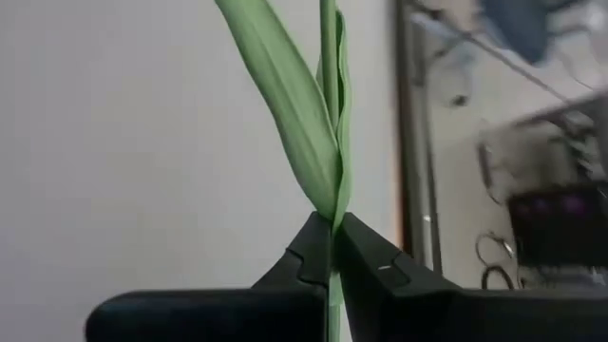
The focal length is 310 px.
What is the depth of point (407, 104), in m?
0.388
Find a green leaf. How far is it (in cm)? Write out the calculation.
Location: (275, 65)
Edges: (270, 111), (318, 89)
Size in the image = √((318 − 270)² + (111 − 89)²) = 53 px
Actual size ≈ 1.6 cm
Depth = focal length × actual size ÷ size in the image = 310 × 1.6 ÷ 53 = 9.4 cm
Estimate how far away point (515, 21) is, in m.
1.429
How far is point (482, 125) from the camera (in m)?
2.095
